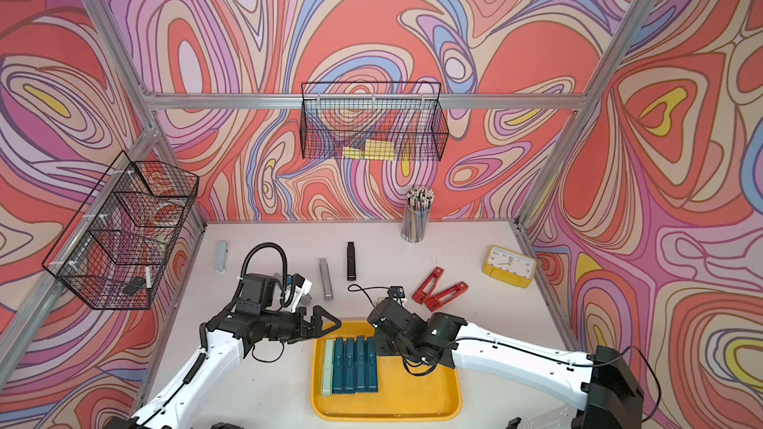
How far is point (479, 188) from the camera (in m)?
1.16
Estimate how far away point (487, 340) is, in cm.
51.7
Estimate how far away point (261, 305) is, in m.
0.64
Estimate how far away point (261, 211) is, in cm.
123.8
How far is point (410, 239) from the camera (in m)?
1.16
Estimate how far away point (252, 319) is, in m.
0.59
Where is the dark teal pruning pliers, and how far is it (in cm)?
(338, 345), 89.9 cm
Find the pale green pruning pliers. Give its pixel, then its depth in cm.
(328, 346), 89.9 cm
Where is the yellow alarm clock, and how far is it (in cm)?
(505, 265), 107.1 cm
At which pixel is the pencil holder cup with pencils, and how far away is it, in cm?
(420, 199), 103.8 cm
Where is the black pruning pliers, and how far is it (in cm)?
(351, 277), 104.5 cm
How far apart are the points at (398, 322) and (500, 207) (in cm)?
85.7
